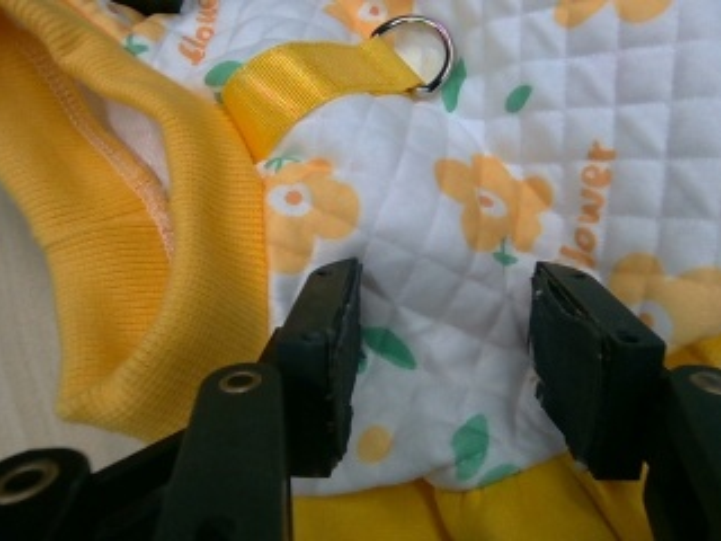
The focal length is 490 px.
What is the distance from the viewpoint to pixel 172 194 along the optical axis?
91 millimetres

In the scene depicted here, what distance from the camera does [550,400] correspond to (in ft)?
0.274

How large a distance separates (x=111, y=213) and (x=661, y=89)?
0.125 metres

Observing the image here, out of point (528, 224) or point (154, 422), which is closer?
point (154, 422)

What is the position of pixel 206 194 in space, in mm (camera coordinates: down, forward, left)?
(-14, 91, 28)

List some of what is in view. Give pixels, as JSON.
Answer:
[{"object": "ring", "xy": [422, 52]}]

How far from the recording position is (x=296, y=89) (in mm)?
110

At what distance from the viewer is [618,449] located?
0.222 feet

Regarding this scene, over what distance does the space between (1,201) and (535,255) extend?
0.502ft

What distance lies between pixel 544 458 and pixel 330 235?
5.8 cm

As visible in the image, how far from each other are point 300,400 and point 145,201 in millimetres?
65

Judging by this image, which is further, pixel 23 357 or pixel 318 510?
pixel 23 357

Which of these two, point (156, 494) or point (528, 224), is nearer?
point (156, 494)

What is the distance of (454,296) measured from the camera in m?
0.104

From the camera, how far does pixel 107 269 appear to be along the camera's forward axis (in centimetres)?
10.9

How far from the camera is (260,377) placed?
6.6 centimetres

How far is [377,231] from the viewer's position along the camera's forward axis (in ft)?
0.297

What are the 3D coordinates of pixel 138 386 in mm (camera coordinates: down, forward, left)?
(19, 82, 36)
